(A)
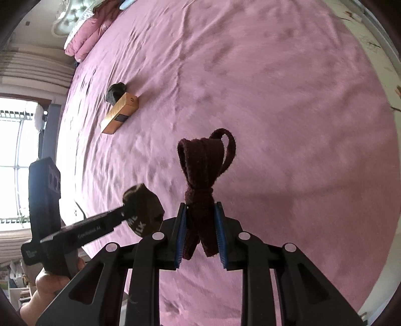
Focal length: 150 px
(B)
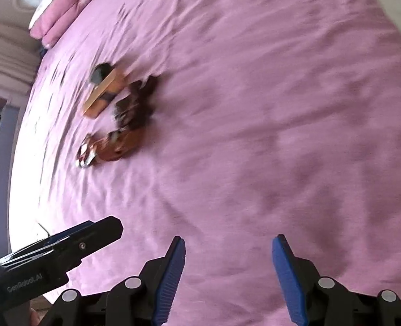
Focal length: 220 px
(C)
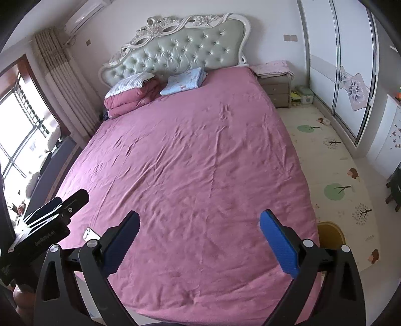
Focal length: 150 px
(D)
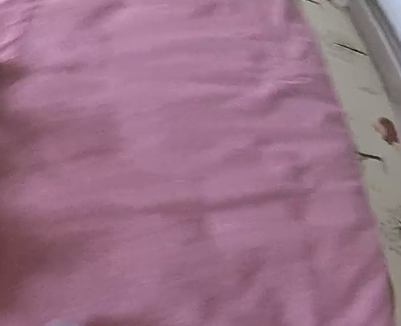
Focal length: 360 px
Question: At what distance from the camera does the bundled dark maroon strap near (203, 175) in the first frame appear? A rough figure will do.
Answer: approx. 11 centimeters

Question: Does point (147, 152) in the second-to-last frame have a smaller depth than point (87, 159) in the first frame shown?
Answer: no

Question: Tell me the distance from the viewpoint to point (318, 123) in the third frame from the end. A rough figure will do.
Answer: approx. 21 centimeters

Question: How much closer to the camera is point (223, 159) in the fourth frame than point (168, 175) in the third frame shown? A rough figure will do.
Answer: 39 centimeters

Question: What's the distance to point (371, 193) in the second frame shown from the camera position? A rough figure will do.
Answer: approx. 16 centimeters

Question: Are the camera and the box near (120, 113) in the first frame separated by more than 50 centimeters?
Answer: no

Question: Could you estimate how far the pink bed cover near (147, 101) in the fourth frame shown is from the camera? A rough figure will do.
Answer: approx. 32 centimeters

